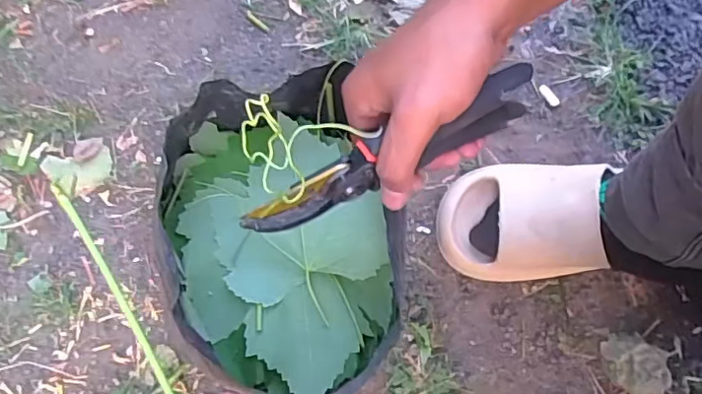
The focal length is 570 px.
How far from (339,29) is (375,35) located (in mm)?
43

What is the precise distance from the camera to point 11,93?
691 mm

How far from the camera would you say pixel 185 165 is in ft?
1.55

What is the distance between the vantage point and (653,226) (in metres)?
0.43

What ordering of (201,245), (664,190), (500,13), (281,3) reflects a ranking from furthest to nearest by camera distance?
(281,3) → (201,245) → (664,190) → (500,13)

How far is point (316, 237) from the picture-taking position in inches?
17.27

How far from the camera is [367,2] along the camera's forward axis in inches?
27.68

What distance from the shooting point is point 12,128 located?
67.4 centimetres

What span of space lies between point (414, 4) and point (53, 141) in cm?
45.9

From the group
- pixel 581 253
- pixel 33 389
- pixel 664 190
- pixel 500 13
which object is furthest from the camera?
pixel 33 389

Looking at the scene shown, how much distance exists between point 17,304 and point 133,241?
138 millimetres

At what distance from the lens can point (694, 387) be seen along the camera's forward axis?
55.6 centimetres

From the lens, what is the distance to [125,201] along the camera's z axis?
639 millimetres

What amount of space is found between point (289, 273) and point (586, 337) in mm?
324

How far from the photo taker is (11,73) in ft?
2.30

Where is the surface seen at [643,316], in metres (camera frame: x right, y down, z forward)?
(0.296, 0.121, 0.581)

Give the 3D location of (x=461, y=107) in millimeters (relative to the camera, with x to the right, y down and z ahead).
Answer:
(63, -51, 327)

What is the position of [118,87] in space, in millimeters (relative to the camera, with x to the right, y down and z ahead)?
(-279, -132, 687)

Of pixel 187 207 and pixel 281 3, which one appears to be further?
pixel 281 3

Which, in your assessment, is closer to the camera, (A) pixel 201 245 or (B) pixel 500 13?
(B) pixel 500 13

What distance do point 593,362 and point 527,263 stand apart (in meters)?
0.12

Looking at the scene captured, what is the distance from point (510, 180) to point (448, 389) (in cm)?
21.7

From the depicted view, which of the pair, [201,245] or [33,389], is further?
[33,389]
